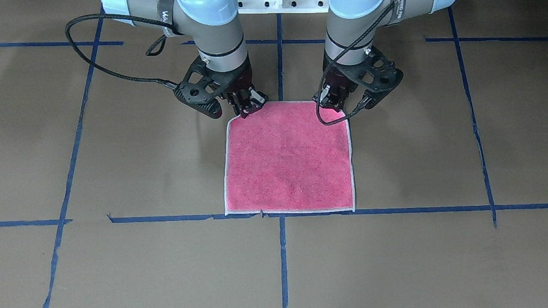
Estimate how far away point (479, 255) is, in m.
0.82
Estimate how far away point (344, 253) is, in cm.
80.9
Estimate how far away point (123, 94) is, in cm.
92.2
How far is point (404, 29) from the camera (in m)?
1.02
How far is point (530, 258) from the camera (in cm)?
81.7
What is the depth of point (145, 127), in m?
0.89
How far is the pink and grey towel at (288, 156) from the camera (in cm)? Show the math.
Opposite edges: (225, 159), (352, 154)
Real span ≈ 24.9 cm
Span in the image = √((352 - 225)² + (159 - 154)²) = 127 px
Focal length ≈ 450 px
Distance from the camera = focal length × real span / span in the image = 450 × 24.9 / 127 = 88.2 cm
